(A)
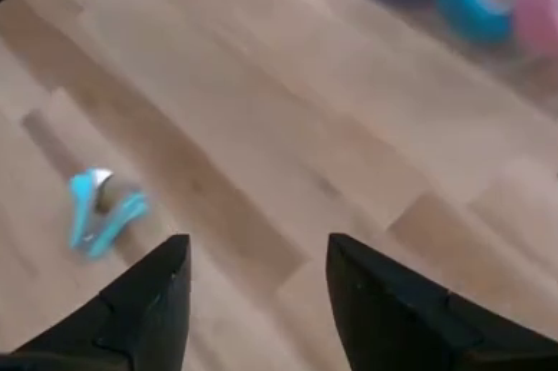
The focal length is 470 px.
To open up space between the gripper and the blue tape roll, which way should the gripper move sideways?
Left.
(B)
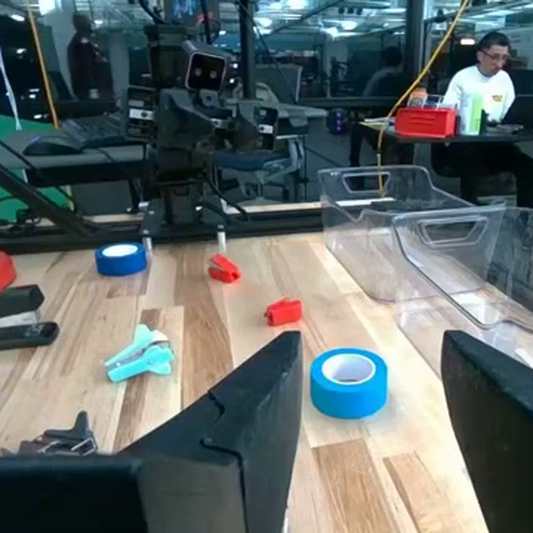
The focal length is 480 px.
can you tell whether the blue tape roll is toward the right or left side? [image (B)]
Right.
